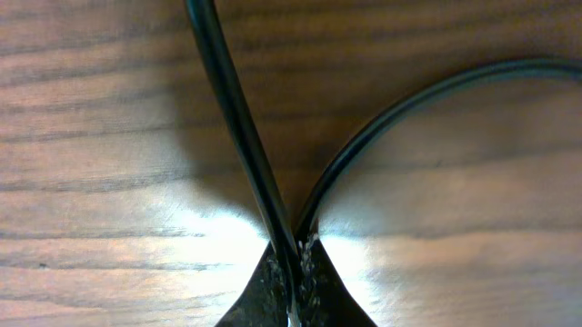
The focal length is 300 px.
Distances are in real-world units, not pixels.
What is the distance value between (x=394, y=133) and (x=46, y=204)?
0.340ft

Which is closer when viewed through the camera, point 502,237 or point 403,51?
point 403,51

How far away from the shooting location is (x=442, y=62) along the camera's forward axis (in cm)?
7.0

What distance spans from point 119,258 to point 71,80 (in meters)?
0.06

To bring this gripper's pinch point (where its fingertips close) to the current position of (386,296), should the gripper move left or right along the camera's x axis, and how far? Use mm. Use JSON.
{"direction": "right", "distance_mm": 36}

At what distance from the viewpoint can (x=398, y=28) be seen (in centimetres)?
6.6

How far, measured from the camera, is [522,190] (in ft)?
0.28

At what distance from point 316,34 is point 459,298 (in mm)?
105

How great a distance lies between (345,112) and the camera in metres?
0.07

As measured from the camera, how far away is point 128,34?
6.7cm

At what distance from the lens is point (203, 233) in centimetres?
9.4

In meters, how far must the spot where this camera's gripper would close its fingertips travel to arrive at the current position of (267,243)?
0.01

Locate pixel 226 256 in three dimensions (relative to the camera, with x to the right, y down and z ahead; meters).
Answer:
(-0.020, 0.031, 0.098)

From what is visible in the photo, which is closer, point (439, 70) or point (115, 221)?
point (439, 70)

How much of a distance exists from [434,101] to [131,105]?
0.249ft

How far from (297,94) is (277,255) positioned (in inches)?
1.73

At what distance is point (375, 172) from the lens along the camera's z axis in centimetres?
8.3

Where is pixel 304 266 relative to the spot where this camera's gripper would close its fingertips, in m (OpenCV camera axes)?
(0.004, -0.009, -0.021)

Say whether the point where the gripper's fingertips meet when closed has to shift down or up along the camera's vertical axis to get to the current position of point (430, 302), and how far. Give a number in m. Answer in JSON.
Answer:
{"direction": "down", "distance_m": 0.017}

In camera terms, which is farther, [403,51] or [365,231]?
[365,231]

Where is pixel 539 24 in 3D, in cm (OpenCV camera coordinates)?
(5.6, -3.1, 6.6)

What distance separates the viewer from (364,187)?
8.6 cm

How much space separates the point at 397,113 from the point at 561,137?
4.6 cm

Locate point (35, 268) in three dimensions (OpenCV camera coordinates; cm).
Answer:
(-8.7, 3.7, 10.1)

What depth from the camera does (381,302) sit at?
0.11 m
